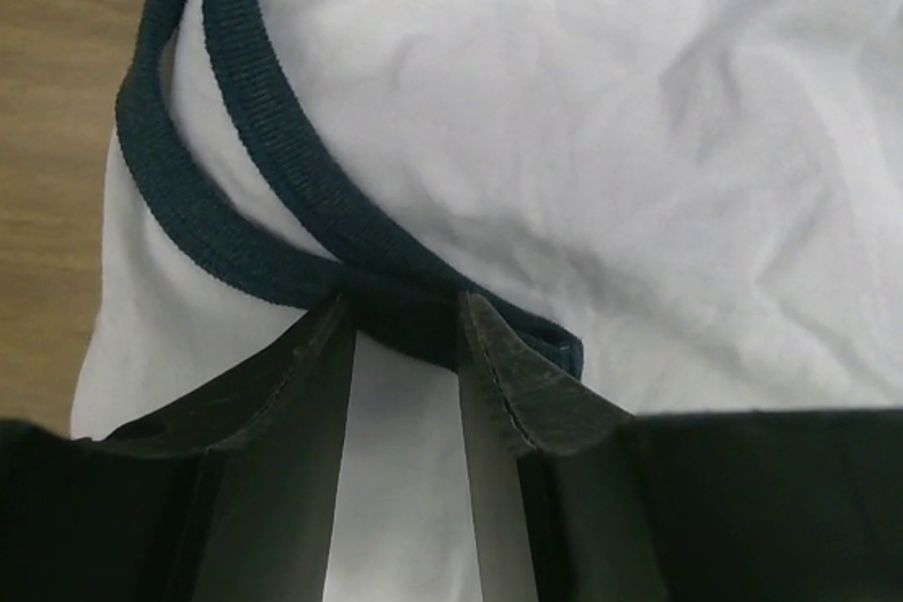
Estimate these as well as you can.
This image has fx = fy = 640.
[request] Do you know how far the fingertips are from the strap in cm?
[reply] 0.5 cm
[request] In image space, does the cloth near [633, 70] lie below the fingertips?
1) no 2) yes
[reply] 1) no
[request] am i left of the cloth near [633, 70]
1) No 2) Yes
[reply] 2) Yes
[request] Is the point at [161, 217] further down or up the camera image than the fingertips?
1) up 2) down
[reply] 1) up
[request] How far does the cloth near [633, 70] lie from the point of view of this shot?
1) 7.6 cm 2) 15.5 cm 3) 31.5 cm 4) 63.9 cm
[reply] 2) 15.5 cm
